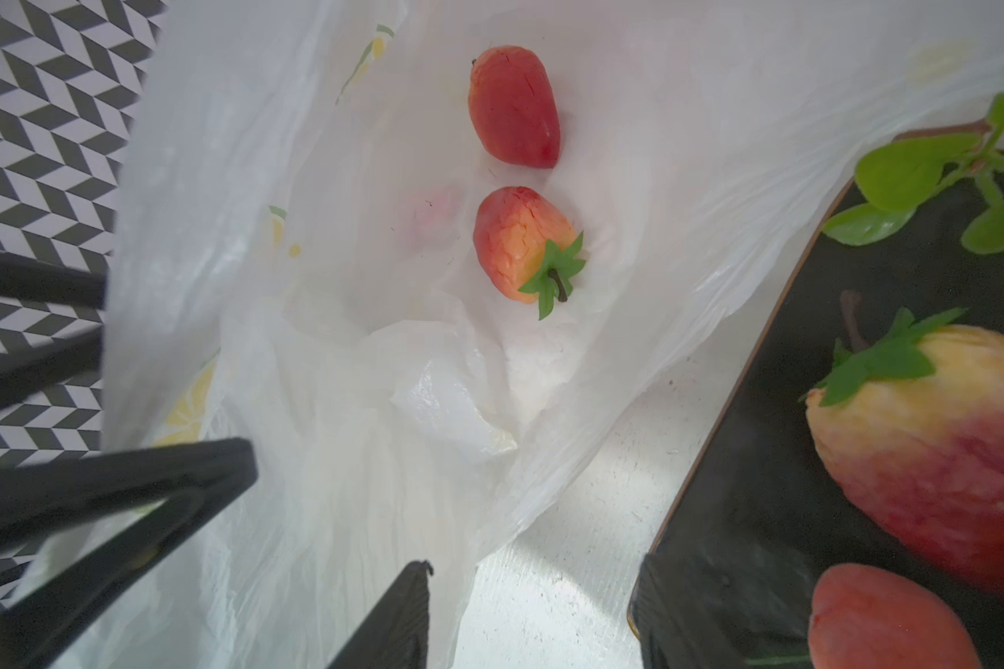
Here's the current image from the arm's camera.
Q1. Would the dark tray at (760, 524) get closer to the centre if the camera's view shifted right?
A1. yes

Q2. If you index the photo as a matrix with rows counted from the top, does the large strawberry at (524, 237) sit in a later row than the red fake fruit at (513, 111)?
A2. yes

